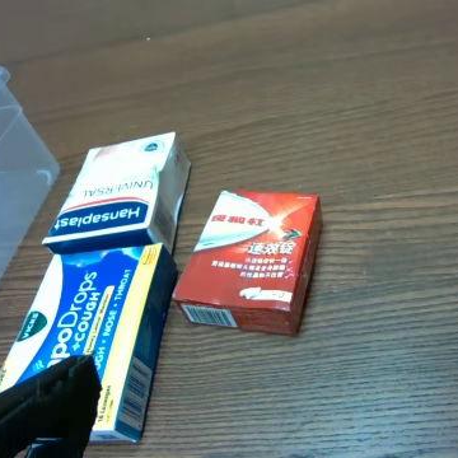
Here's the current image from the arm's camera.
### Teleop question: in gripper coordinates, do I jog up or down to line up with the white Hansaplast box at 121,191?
down

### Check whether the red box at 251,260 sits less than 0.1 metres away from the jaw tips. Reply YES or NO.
NO

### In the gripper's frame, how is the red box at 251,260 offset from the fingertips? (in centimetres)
left by 2 centimetres / down by 5 centimetres / forward by 14 centimetres

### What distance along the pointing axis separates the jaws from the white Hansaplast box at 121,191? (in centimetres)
20 centimetres

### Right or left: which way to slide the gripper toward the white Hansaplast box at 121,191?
left

